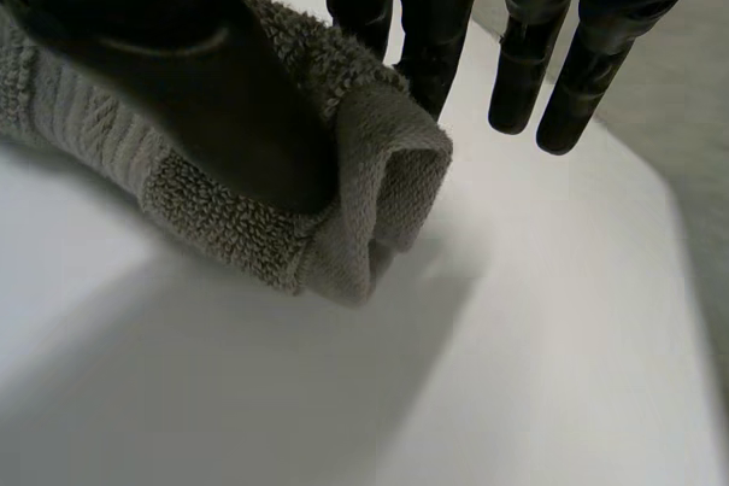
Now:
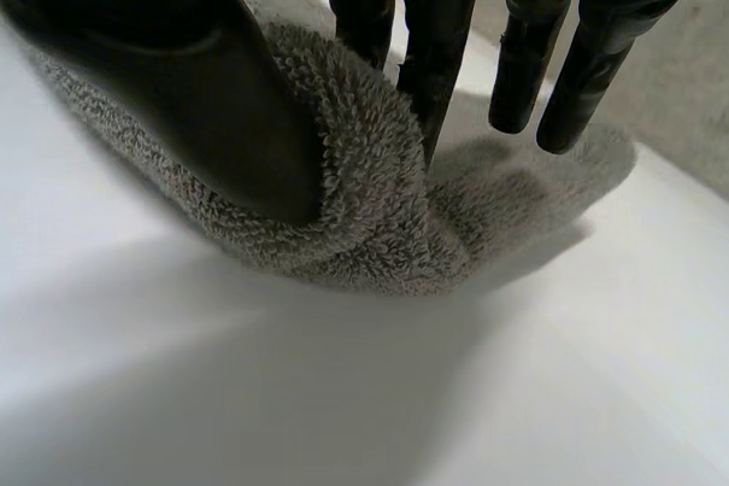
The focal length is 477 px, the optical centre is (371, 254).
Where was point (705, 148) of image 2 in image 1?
out of view
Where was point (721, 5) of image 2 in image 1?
out of view
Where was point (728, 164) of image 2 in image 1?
out of view
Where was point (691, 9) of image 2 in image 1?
out of view
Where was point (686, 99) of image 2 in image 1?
out of view
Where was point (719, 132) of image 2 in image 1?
out of view
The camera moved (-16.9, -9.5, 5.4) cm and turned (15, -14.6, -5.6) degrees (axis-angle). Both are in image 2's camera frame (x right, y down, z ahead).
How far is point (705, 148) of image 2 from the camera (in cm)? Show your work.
Match in image 1: out of view, so can't triangulate
Depth ~ 58.1 cm
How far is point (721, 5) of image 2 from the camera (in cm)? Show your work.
Match in image 1: out of view, so can't triangulate
Depth ~ 54.4 cm
